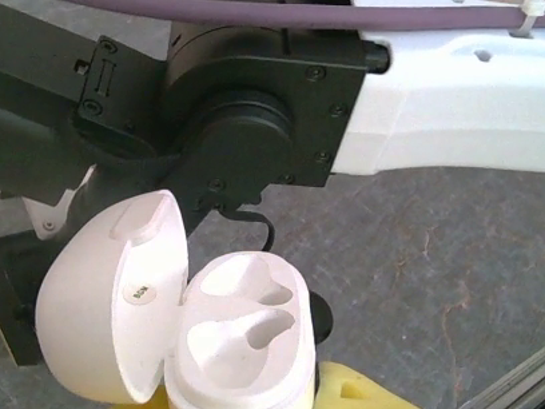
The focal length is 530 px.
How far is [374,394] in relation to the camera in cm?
8.0

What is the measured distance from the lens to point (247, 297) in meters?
0.089

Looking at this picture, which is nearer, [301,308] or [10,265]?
[301,308]

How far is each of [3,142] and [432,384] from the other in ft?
1.393

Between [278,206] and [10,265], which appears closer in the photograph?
[10,265]

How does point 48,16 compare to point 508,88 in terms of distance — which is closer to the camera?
point 508,88

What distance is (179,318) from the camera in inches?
3.02

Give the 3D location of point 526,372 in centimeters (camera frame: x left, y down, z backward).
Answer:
(-25.5, 16.8, -54.2)

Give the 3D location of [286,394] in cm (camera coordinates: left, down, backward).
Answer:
(-0.2, 2.4, -6.6)

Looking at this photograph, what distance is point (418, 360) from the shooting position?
49.3cm

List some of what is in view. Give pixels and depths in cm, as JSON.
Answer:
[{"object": "lid", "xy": [114, 289], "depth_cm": 6.4}, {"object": "white case", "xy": [241, 349], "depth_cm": 7.4}]

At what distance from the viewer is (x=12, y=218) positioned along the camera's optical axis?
1.335 ft

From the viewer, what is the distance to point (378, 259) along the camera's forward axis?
0.547 m

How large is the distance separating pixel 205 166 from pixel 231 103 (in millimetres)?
23

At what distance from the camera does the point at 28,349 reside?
28.6 centimetres

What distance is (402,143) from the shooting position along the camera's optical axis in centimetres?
19.2

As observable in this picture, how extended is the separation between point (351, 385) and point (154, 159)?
12.8cm

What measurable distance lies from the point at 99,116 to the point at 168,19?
44mm
